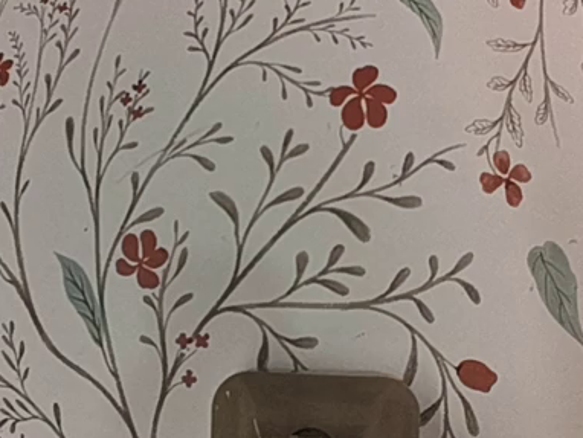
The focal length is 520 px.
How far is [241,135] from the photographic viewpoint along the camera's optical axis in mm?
146

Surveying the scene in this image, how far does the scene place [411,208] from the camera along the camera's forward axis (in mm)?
137

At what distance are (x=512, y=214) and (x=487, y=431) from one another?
2.30 inches

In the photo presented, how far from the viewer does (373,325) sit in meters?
0.132

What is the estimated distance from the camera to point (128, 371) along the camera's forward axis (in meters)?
0.135

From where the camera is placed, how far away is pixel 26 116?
15.6 cm

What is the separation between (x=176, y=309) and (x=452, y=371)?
0.075m

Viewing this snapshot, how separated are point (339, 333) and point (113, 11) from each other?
0.418 feet

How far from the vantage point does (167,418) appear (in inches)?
5.18

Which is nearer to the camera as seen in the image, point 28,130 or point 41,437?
point 41,437

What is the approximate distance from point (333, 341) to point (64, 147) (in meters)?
0.100

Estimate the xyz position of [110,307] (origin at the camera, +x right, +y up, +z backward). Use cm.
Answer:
(-5.1, -2.5, -14.0)

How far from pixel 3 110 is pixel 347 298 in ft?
0.425

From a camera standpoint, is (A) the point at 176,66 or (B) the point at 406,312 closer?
(B) the point at 406,312

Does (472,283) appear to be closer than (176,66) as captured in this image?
Yes

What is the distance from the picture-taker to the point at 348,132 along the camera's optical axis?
0.470 feet

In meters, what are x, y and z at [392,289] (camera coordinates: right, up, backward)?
(0.026, -0.018, -0.133)

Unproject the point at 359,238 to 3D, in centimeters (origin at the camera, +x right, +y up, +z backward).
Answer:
(1.8, -0.5, -13.7)

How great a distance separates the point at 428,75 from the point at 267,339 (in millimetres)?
87

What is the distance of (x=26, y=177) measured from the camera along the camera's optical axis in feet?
0.497

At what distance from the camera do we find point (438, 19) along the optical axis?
0.148m
